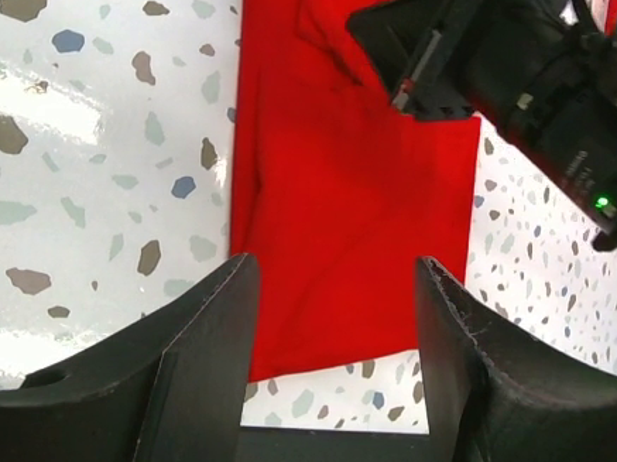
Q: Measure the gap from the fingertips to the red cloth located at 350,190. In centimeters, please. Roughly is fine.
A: About 26 centimeters.
